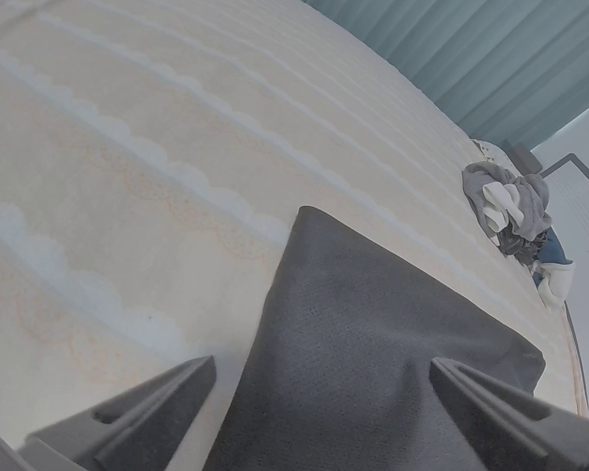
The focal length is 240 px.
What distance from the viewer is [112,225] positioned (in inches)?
3.77

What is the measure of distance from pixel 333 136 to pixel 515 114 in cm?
172.0

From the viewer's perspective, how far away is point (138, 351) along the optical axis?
7.7cm

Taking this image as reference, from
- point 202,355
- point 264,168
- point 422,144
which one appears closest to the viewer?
point 202,355

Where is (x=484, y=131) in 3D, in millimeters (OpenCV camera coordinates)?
(1245, -720, 1227)

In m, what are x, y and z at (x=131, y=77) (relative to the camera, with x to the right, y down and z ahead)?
(-0.124, -0.118, 0.142)

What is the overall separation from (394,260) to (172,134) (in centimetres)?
16.9

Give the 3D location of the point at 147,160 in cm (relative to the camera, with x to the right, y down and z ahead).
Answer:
(-8.2, -4.2, 12.0)

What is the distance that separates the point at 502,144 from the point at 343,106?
1.712 metres

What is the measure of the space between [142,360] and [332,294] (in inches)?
3.64

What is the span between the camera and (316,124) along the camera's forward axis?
222 millimetres

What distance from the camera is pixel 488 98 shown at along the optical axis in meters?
1.063

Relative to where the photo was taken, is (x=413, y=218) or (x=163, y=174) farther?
(x=413, y=218)

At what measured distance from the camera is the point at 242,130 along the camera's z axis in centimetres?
16.7

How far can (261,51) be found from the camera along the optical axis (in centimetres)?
26.1

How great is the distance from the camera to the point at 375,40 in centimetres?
110.9

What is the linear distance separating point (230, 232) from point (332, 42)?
2.087 feet

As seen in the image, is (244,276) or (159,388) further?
(244,276)

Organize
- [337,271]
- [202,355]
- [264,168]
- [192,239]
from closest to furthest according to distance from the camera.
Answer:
[202,355], [192,239], [337,271], [264,168]

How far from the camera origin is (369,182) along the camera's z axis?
215 mm

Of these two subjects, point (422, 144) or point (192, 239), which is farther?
point (422, 144)

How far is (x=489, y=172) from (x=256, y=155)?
0.513m

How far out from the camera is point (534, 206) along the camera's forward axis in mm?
296
